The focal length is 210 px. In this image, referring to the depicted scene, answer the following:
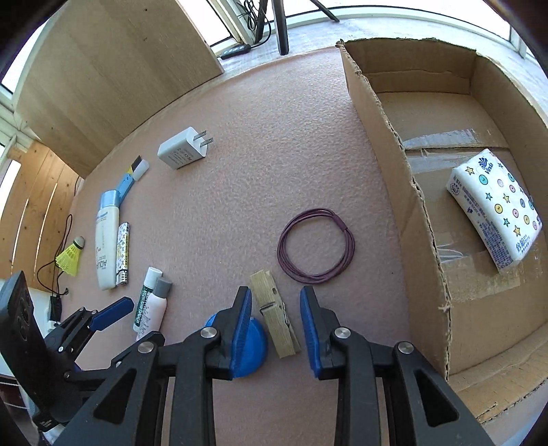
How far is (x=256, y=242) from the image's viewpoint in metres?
0.160

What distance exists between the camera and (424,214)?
0.064 meters

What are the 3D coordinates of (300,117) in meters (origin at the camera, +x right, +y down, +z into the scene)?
(0.025, -0.117, 0.181)

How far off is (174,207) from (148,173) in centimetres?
10.7

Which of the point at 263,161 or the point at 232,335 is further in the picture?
the point at 263,161

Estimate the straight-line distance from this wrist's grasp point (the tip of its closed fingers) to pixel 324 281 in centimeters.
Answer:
3.2

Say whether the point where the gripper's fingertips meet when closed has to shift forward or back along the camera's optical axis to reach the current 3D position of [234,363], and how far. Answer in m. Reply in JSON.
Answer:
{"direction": "back", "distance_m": 0.061}

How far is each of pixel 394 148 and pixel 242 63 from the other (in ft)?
1.128

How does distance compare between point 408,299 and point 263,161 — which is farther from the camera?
point 263,161

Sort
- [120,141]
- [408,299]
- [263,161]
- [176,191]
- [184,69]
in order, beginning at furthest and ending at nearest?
1. [120,141]
2. [184,69]
3. [176,191]
4. [263,161]
5. [408,299]

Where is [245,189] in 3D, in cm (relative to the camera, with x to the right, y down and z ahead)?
(-2.6, -4.2, 17.8)

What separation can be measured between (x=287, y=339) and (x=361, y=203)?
10.3 centimetres

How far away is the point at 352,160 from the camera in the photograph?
0.150 meters

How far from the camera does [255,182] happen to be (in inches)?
6.94

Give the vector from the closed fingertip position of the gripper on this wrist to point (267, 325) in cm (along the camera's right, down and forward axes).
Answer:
(-0.6, 1.9, -0.2)

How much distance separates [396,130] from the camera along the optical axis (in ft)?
0.449

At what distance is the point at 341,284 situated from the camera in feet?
0.424

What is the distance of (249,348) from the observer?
0.401 feet

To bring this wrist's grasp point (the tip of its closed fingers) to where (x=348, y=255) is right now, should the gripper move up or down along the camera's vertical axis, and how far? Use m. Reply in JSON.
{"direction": "up", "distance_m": 0.025}

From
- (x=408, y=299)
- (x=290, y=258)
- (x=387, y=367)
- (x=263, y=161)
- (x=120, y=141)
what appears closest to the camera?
(x=387, y=367)

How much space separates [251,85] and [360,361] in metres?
0.307

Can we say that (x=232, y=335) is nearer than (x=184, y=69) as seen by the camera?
Yes

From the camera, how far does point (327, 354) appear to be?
0.231 ft

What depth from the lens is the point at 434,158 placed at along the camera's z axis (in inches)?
4.73

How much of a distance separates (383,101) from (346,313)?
0.186 m

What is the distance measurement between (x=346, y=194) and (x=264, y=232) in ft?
0.220

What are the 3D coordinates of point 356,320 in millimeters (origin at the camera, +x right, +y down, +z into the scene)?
(51, 52, 119)
